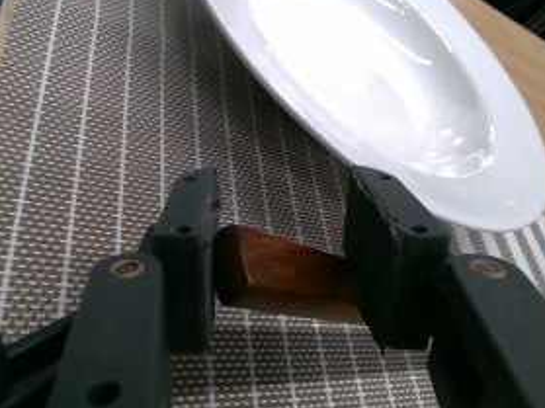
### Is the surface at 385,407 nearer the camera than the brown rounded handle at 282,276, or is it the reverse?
The brown rounded handle at 282,276

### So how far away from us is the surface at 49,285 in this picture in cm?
10.1 cm

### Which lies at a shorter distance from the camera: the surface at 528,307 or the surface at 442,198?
The surface at 528,307

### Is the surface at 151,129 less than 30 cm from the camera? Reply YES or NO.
YES

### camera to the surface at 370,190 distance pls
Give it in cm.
9.4 cm

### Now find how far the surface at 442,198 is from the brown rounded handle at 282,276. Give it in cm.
9.2 cm

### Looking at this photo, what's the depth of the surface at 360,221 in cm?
9.6 cm

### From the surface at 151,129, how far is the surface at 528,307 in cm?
11.7 cm

